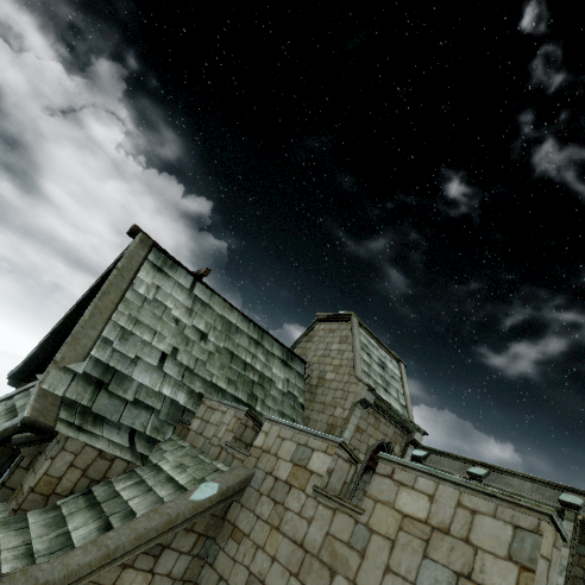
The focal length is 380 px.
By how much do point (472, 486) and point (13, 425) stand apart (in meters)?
9.05

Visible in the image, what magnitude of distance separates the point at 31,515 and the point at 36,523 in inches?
17.0

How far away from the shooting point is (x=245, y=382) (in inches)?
539

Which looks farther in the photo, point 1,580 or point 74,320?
point 74,320

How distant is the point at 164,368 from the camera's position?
1143cm

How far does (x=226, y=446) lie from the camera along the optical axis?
844cm

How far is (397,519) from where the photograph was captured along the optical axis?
15.5ft

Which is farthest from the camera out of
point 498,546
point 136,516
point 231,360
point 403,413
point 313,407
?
point 403,413

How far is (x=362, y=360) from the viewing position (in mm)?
15590

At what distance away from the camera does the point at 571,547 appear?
40.2 feet

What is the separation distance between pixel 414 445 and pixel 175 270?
39.1ft

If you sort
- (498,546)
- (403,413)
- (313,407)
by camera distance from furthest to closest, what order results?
(403,413)
(313,407)
(498,546)

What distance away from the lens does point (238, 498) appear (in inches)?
280

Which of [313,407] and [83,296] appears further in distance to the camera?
[313,407]

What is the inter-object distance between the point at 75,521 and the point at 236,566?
10.4 ft

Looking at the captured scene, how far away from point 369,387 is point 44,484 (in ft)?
32.1

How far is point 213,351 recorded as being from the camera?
1327 cm

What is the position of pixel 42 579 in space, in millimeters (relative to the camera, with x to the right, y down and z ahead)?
(-3474, 4048, 5248)

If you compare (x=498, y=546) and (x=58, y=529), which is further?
(x=58, y=529)

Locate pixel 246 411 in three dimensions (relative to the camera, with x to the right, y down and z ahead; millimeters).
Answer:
(-1044, 2864, 8770)

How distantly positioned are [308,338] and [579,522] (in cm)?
1303

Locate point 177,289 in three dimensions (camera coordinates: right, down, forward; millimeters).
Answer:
(-3906, 30, 13519)

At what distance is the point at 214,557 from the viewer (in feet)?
21.6
